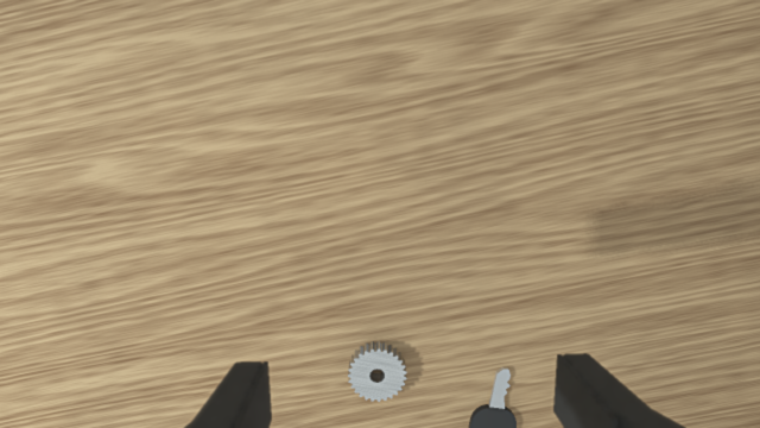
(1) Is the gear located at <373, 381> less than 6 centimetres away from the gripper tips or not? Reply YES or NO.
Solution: NO
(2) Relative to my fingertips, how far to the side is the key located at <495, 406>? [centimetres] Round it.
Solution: right 5 centimetres
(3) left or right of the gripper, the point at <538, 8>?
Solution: right
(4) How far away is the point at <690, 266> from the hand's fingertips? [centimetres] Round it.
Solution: 17 centimetres
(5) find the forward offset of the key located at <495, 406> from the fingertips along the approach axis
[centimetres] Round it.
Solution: 9 centimetres
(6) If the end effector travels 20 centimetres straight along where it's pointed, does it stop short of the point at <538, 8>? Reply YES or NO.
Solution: NO
